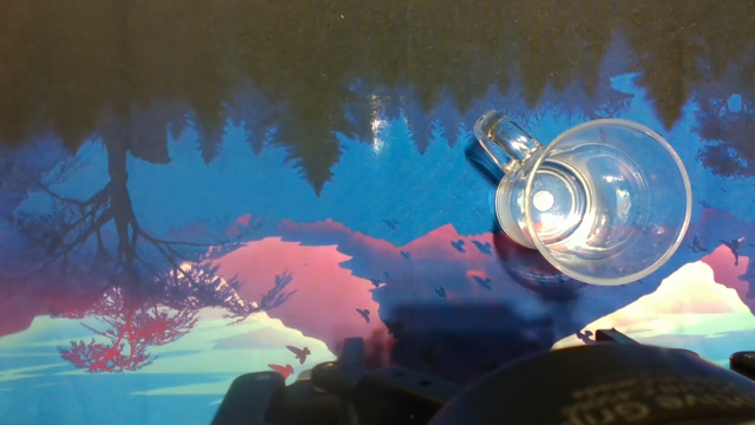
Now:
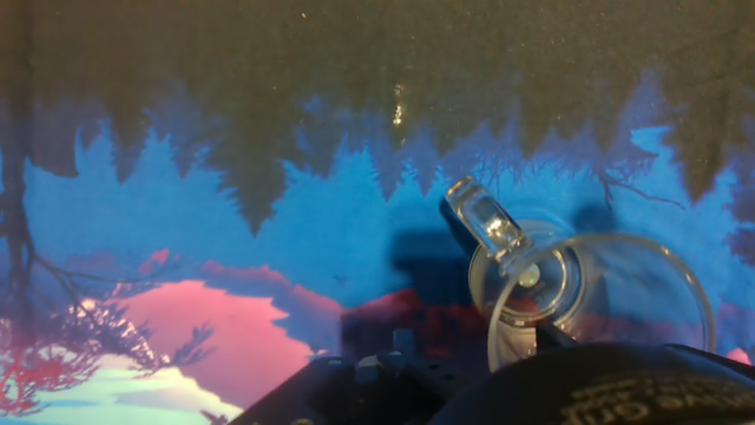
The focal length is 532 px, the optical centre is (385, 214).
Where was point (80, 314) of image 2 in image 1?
[179, 276]
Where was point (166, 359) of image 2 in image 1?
[255, 305]
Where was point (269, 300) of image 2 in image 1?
[335, 246]
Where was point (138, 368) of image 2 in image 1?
[231, 316]
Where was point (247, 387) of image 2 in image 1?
[324, 320]
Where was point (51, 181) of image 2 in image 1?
[150, 168]
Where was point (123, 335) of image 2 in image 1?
[217, 289]
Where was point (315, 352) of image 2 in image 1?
[376, 286]
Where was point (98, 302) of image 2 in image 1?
[194, 264]
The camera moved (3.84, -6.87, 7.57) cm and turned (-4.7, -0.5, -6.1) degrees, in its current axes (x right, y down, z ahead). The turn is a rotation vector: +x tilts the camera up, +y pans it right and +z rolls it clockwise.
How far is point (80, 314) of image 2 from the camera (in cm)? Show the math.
In image 1: (179, 276)
Lens distortion: small
With the camera's turn undone = (179, 276) rotated by (4.7, 0.5, 6.1) degrees = (182, 210)
Parallax in y = 210 − 314 = -104 px
Pixels from centre = 210 − 214 = -4 px
Depth = (focal length × move down − pixels from centre × move ahead) ÷ parallax = (532 × (-6.87) − (-4) × 7.57) ÷ (-104) = (-3654.84 − (-30.28)) ÷ (-104) = -3624.56 ÷ (-104) = 34.9 cm
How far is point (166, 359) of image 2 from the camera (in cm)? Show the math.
In image 1: (255, 305)
Lens distortion: small
With the camera's turn undone = (255, 305) rotated by (4.7, 0.5, 6.1) degrees = (255, 247)
Parallax in y = 247 − 359 = -112 px
Pixels from centre = 247 − 214 = 33 px
Depth = (focal length × move down − pixels from centre × move ahead) ÷ parallax = (532 × (-6.87) − 33 × 7.57) ÷ (-112) = (-3654.84 − 249.81) ÷ (-112) = -3904.65 ÷ (-112) = 34.9 cm
